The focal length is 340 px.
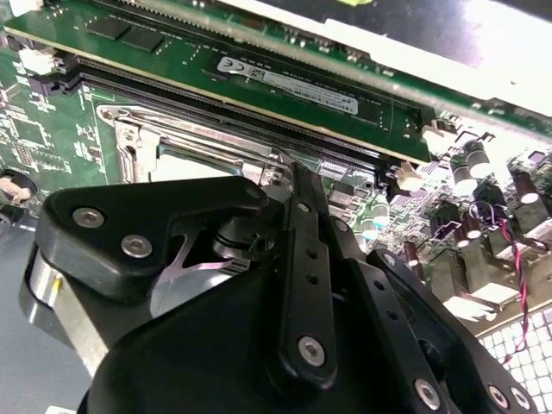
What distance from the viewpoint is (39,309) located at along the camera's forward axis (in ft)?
0.26

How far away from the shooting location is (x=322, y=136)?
141 millimetres

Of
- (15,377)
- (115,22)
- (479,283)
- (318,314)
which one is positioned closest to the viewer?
(318,314)

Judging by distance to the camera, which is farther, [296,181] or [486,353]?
[296,181]

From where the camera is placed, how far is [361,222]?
18.1 cm

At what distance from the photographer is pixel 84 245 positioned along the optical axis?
0.07m

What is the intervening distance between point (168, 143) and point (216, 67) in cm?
6.1

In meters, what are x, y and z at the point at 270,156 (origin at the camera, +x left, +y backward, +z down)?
(0.002, -0.155, -0.022)

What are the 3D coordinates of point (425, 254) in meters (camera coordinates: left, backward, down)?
(-0.083, -0.188, 0.027)

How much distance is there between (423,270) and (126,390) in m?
0.18

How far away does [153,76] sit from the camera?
10.0 centimetres

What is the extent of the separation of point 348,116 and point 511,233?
0.299 ft

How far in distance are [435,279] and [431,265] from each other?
0.01 metres

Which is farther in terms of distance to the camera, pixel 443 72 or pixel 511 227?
pixel 511 227

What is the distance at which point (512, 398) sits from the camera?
0.08 meters

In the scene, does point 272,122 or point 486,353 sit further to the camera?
point 272,122

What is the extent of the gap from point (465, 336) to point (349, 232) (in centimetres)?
4.8

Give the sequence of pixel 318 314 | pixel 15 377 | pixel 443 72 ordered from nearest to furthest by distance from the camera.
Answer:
pixel 443 72
pixel 318 314
pixel 15 377

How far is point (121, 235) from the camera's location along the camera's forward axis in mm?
72

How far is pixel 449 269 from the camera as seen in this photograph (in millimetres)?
179

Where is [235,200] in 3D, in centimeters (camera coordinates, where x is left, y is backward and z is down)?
(1.2, -10.5, -0.1)

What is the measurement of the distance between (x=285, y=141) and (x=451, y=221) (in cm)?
8.4

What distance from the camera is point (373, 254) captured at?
0.383 ft
